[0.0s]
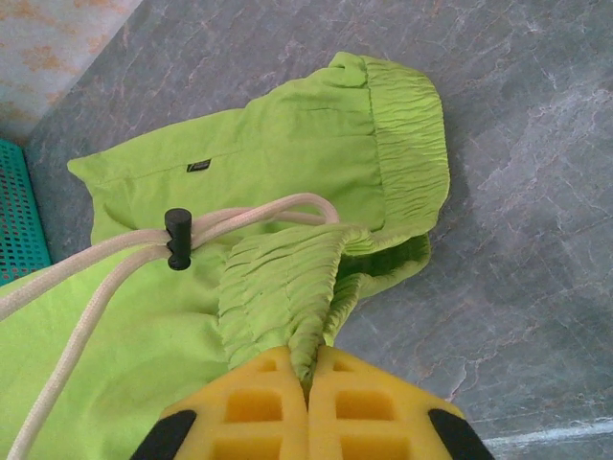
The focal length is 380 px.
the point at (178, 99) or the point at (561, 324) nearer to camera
The point at (561, 324)

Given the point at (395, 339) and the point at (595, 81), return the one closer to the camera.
The point at (595, 81)

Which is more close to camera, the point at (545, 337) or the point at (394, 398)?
The point at (394, 398)

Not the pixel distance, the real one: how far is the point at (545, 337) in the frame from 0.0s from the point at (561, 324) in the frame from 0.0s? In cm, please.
1.4 centimeters

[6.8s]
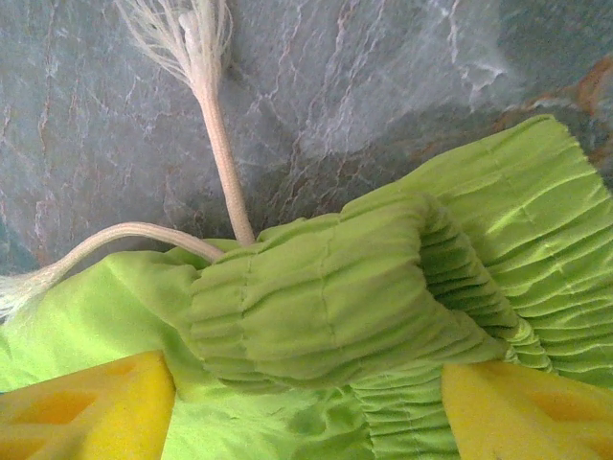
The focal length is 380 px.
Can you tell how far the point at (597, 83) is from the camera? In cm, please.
7.0 centimeters

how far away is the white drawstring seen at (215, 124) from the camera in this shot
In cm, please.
11.6 centimeters

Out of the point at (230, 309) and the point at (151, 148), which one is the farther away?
The point at (151, 148)

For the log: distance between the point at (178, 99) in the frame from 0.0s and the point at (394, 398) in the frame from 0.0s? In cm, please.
46.2 centimeters

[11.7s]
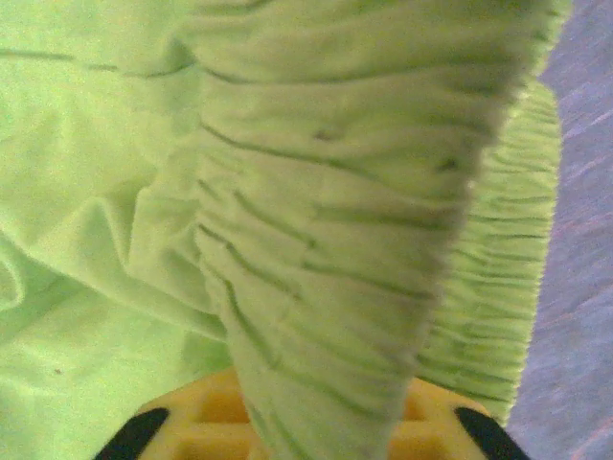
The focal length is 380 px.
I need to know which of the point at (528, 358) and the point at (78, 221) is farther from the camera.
The point at (528, 358)

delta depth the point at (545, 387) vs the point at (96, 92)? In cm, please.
12.4 centimeters

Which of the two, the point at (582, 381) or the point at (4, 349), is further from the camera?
The point at (582, 381)

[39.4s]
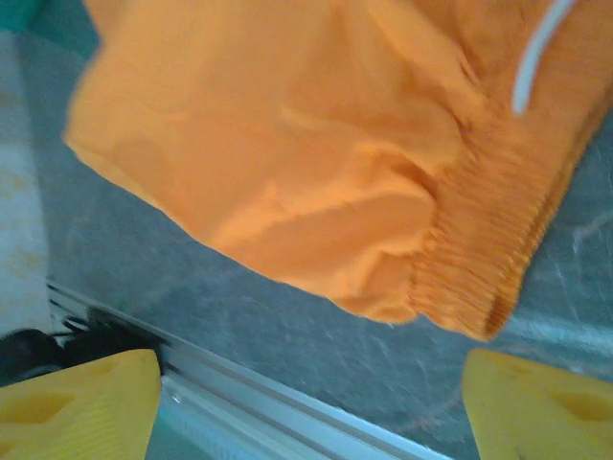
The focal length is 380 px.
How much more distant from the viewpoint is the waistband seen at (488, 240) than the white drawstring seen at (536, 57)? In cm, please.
2.7 centimeters

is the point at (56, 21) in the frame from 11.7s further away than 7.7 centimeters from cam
Yes

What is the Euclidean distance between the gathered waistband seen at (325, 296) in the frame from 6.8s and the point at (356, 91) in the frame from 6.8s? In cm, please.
5.3 centimeters

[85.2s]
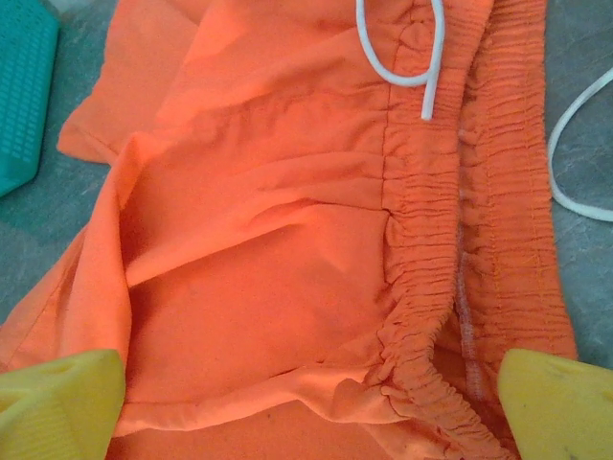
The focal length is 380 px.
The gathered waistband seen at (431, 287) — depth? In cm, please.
18.7 centimeters

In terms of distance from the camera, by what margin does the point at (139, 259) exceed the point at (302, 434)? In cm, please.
5.6 centimeters

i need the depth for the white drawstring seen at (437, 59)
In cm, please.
20.5 centimeters

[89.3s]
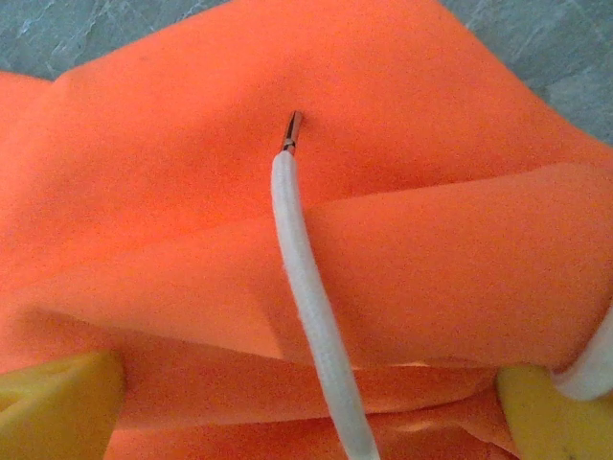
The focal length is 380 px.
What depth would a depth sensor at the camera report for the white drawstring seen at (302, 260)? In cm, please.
6.6 centimeters

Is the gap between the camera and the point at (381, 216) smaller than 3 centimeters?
No

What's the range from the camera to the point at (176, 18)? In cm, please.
11.8 centimeters

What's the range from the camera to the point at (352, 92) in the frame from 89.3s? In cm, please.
9.9 centimeters

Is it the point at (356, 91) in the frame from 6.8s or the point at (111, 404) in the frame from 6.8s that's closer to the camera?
The point at (111, 404) in the frame from 6.8s

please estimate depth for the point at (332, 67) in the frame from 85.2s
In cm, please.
24.5 centimeters

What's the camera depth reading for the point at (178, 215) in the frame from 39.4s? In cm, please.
34.6 centimeters

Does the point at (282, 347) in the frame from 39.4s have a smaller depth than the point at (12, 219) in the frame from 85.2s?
Yes

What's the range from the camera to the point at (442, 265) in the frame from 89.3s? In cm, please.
6.7 centimeters

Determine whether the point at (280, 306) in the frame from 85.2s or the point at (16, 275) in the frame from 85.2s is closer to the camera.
The point at (280, 306) in the frame from 85.2s

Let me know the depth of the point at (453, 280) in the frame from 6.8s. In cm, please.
8.1 centimeters

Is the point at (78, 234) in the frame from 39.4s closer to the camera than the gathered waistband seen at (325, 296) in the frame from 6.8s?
No

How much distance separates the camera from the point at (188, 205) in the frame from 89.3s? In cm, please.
11.2 centimeters

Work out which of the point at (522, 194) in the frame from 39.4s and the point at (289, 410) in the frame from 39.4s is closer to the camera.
The point at (522, 194) in the frame from 39.4s

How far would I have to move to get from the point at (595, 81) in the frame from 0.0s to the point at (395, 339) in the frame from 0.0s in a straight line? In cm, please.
23.2 centimeters

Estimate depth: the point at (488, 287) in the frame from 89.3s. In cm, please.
6.5 centimeters

